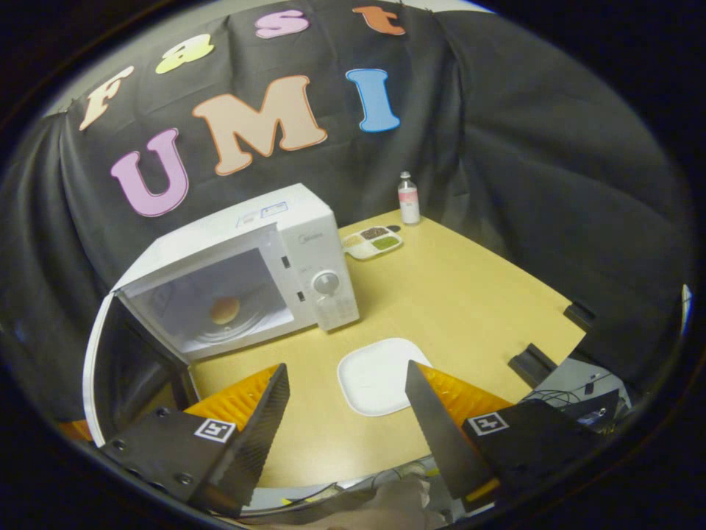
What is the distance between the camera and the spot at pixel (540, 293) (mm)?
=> 387 mm.
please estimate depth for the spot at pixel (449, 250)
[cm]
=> 59 cm.
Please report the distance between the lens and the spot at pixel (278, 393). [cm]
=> 11 cm.
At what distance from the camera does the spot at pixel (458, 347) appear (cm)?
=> 35 cm.
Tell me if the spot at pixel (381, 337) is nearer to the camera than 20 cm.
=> No.
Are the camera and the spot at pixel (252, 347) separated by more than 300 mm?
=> Yes.
